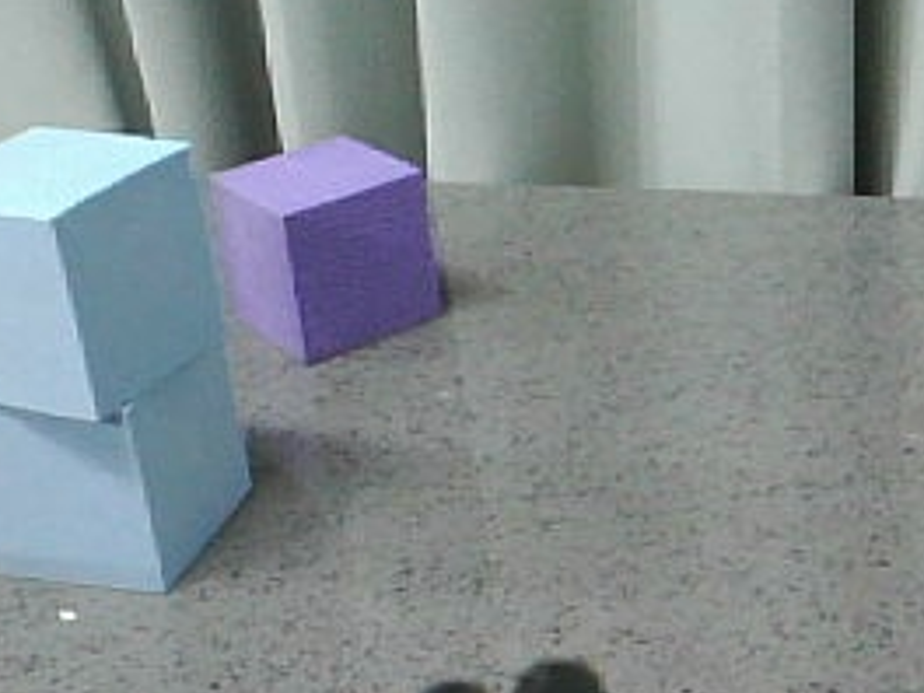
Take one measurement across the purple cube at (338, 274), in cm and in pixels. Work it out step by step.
Physical size ~ 7.8 cm
Opposite edges: (301, 151), (360, 346)
Apparent size = sqrt((360 - 301)**2 + (346 - 151)**2) = 204 px
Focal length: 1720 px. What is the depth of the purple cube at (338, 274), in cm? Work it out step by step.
Depth = focal length * physical size / apparent size = 1720 * 7.8 / 204 = 65.8 cm
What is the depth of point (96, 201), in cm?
46.0
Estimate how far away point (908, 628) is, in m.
0.46
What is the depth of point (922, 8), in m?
0.70
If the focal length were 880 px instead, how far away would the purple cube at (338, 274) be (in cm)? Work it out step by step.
Depth = focal length * physical size / apparent size = 880 * 7.8 / 204 = 33.6 cm
